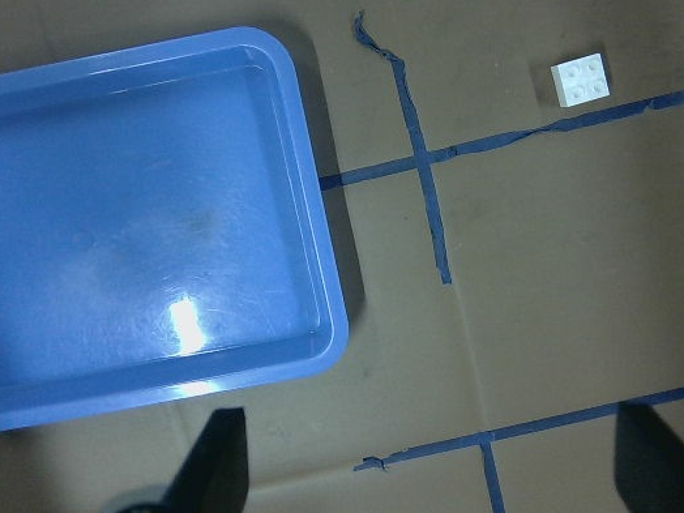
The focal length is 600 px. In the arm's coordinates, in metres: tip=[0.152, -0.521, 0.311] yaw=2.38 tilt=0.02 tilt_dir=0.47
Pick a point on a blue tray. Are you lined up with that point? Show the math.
Blue tray: pixel (149, 264)
Going straight down, the gripper lands at: (402, 227)
Gap right in the image ≈ -0.203 m
Gap up in the image ≈ -0.026 m
Image right, in the arm's axes = (cos(yaw), sin(yaw)) = (cos(2.38), sin(2.38)) = (-0.724, 0.690)
Image up, in the arm's axes = (-sin(yaw), cos(yaw)) = (-0.690, -0.724)
Move = gap right × image right + gap up × image up = -0.203 × (-0.724, 0.690) + (-0.026) × (-0.690, -0.724) = (0.165, -0.121) m
Goal = tip + move = (0.152, -0.521) + (0.165, -0.121) = (0.317, -0.642) m
Distance to move = √(0.165² + (-0.121)²) = 0.205 m
Lined up (within 0.02 m)? 0.205 ≥ 0.02, so no
